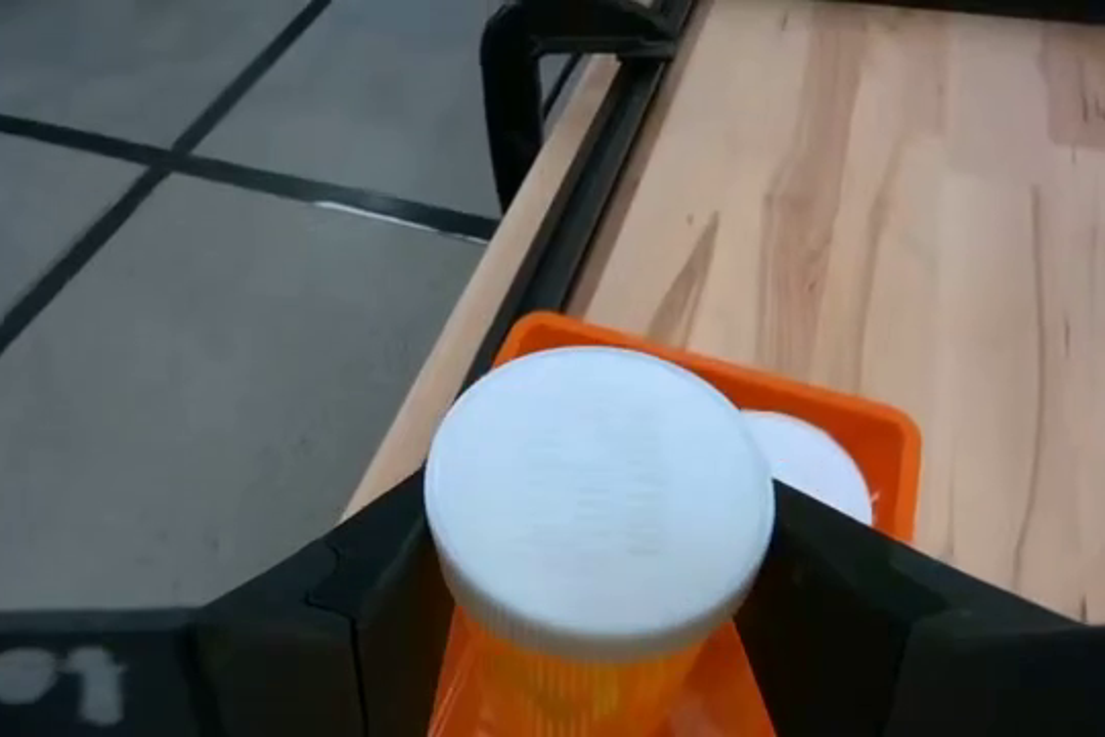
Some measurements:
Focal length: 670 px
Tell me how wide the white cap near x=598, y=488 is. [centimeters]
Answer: 4.1cm
